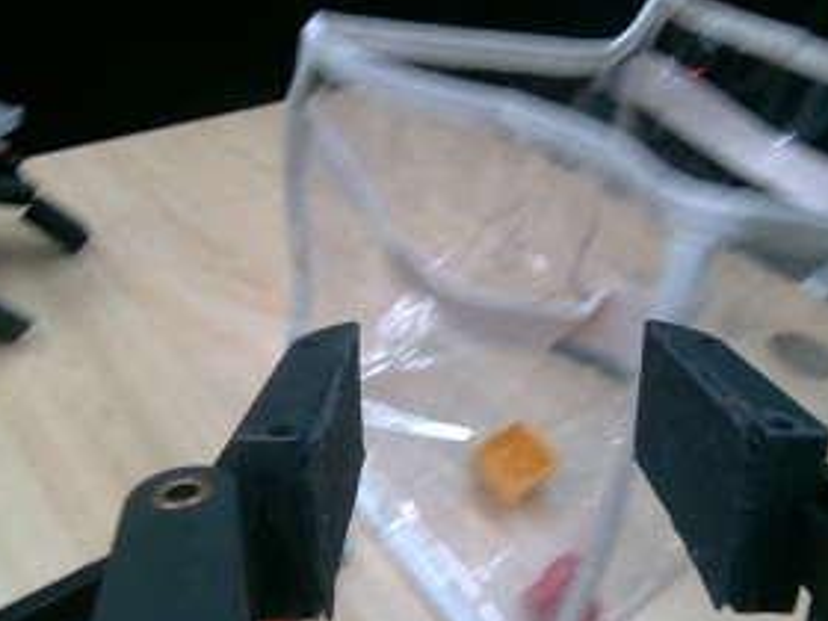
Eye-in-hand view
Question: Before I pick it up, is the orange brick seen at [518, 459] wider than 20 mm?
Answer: Yes

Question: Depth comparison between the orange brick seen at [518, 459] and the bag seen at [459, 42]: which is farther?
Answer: The orange brick is deeper.

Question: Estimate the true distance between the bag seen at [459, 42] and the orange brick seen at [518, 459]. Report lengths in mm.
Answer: Somewhere around 199 mm.

